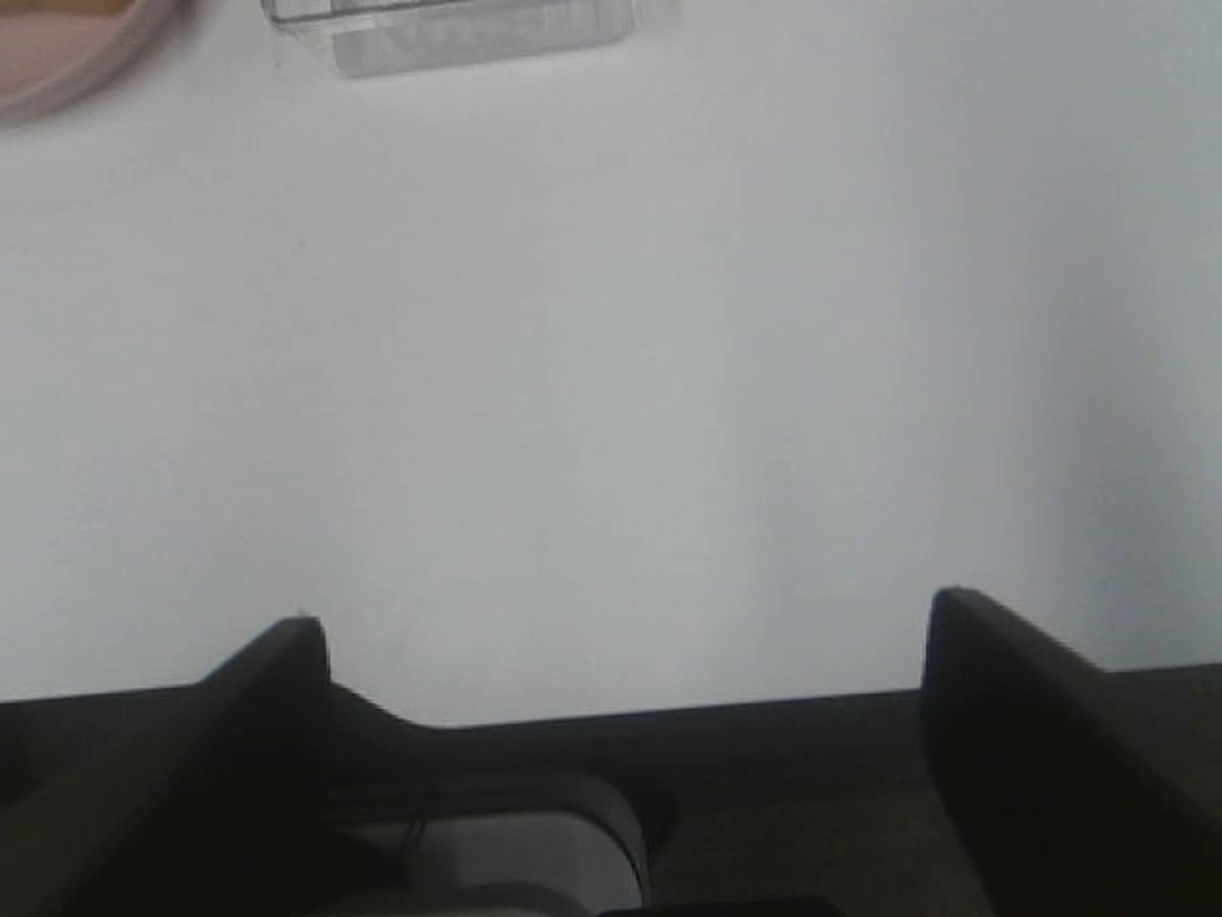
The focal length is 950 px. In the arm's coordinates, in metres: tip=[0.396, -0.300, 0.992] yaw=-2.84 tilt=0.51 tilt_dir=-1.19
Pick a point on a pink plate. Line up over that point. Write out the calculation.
Pink plate: pixel (58, 56)
Where the gripper would land: (622, 597)
Gap right in the image ≈ -0.232 m
Gap up in the image ≈ 0.217 m
Image right, in the arm's axes = (cos(yaw), sin(yaw)) = (cos(-2.84), sin(-2.84)) = (-0.955, -0.297)
Image up, in the arm's axes = (-sin(yaw), cos(yaw)) = (0.297, -0.955)
Move = gap right · image right + gap up · image up = -0.232 · (-0.955, -0.297) + 0.217 · (0.297, -0.955) = (0.286, -0.138) m
New position = tip + move = (0.396, -0.300) + (0.286, -0.138) = (0.682, -0.438) m
Length of the move = √(0.286² + (-0.138)²) = 0.318 m
Lined up before moving (within 0.02 m)? 0.318 ≥ 0.02, so no
